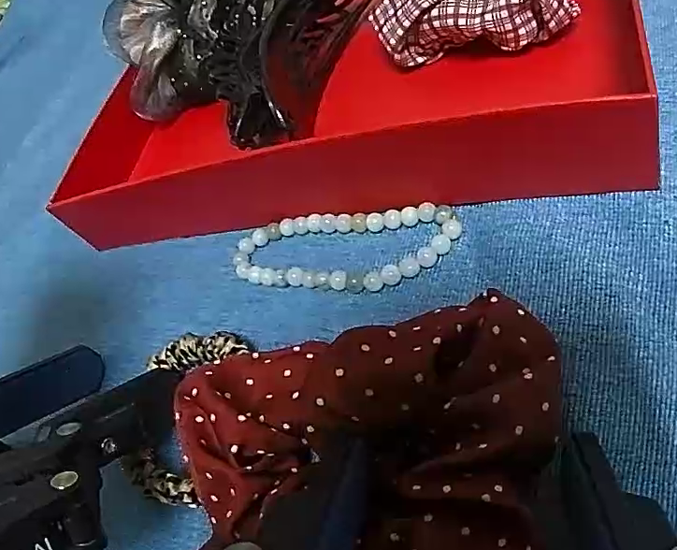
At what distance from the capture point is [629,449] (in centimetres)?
10.9

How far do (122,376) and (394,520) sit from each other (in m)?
0.131

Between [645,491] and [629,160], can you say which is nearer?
[645,491]

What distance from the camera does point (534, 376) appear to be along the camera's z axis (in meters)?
0.110

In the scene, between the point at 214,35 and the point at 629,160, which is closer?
the point at 629,160

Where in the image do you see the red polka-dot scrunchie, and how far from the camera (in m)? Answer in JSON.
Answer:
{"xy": [416, 458], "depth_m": 0.110}

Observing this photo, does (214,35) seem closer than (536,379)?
No

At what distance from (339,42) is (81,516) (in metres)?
0.205

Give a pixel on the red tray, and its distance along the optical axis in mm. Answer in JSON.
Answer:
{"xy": [379, 159], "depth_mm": 159}

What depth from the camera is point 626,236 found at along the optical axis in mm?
137

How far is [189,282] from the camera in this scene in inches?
8.18

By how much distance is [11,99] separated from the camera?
0.471 metres

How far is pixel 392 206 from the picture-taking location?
0.176m

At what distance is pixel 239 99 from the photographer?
199mm

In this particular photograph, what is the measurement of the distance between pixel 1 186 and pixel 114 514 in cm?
29.5

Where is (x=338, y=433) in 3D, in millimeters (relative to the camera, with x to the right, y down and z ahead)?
(-1, 32, 113)

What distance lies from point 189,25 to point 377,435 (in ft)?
0.715

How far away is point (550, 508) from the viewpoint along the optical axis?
111mm

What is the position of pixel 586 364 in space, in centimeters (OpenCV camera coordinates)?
(5.7, 2.1, 12.4)
